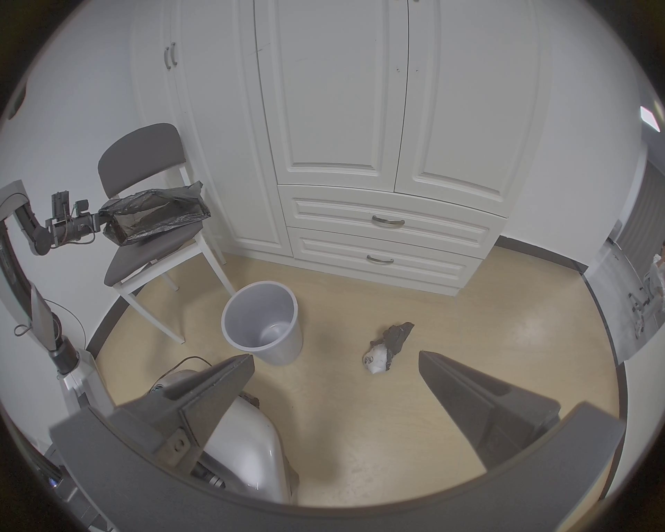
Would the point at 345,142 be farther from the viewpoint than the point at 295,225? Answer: Nope
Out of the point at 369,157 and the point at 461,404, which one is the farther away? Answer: The point at 369,157
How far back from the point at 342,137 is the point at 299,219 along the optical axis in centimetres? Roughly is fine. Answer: 25 centimetres
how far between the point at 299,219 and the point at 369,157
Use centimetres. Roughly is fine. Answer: 35 centimetres
